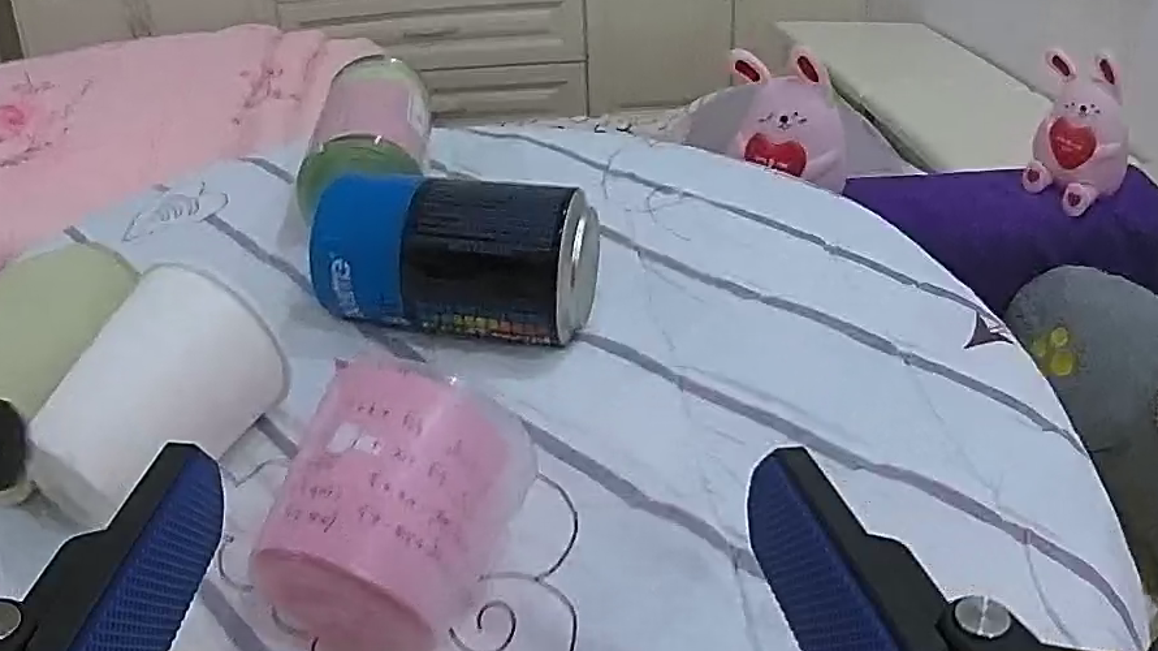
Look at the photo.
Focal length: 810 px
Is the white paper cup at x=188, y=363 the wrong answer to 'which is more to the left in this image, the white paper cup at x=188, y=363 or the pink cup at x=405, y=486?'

no

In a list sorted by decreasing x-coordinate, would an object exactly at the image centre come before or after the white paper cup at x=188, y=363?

before

